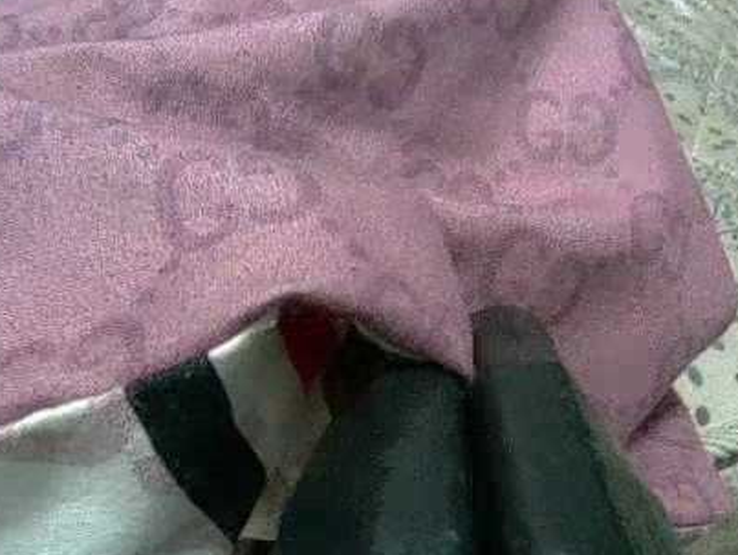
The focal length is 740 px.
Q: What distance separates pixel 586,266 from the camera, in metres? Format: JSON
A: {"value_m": 0.119}
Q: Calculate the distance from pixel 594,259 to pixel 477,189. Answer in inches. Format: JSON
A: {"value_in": 0.9}
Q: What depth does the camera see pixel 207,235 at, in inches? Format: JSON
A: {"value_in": 3.0}
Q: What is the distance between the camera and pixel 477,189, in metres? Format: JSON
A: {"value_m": 0.120}
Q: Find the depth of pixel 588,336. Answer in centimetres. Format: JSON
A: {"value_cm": 12.3}
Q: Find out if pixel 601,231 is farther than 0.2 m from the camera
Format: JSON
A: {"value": false}
